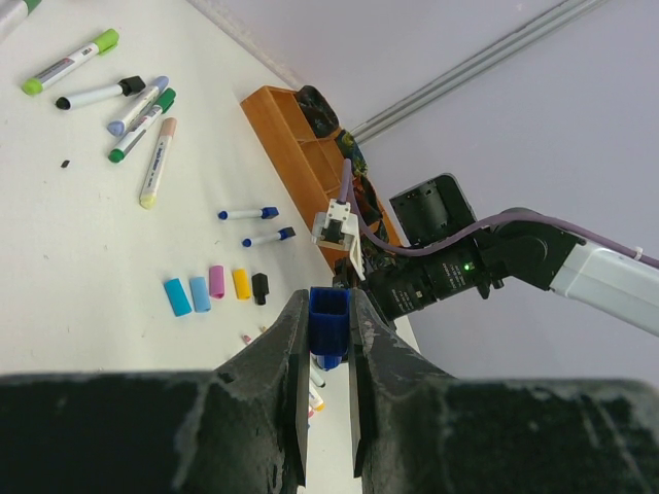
From the camera's point of view, which is nearer: the surface at x=319, y=159 or the blue cap at x=328, y=327?
the blue cap at x=328, y=327

Note to self: check how much farther the surface at x=615, y=230 is from the camera than the surface at x=309, y=209.
0.136 m

What is the depth value of the surface at x=109, y=127?
0.343 m

i need the depth for the surface at x=267, y=377
0.074 m

